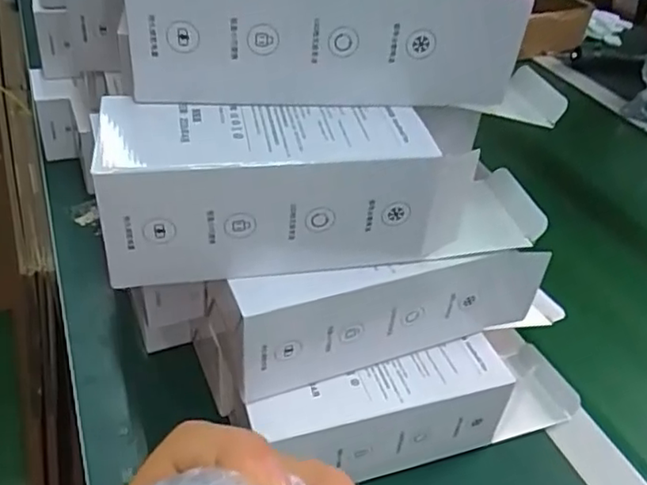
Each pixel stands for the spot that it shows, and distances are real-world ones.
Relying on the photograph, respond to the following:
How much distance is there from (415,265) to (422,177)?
0.194 ft

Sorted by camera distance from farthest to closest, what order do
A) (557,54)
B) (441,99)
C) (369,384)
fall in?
(557,54), (369,384), (441,99)

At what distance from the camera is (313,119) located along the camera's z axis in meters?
0.324

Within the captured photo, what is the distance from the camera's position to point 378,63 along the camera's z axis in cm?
32.0

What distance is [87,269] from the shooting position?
53.8 cm

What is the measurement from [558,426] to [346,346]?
0.184m

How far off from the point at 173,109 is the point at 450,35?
145mm

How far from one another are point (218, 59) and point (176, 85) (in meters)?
0.025

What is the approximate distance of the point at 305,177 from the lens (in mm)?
293

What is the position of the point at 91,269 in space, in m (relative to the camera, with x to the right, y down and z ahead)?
(-0.198, 0.023, 0.540)

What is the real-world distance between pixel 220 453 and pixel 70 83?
1.800 feet

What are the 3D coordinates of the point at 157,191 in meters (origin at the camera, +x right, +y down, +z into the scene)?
(-0.075, -0.023, 0.284)

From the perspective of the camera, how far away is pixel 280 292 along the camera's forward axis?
1.122 ft

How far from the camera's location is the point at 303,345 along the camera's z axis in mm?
340

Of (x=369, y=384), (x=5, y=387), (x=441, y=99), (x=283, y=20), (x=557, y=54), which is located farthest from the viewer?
(x=5, y=387)

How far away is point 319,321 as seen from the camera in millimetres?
333

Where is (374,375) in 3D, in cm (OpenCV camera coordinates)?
(3.0, 7.9, 37.3)

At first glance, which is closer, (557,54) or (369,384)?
(369,384)

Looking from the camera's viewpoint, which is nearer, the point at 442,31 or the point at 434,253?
the point at 442,31

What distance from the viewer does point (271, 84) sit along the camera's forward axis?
0.319 meters

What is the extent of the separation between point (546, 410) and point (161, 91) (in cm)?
33.0

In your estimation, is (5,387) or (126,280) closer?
(126,280)

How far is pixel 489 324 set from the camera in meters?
0.401
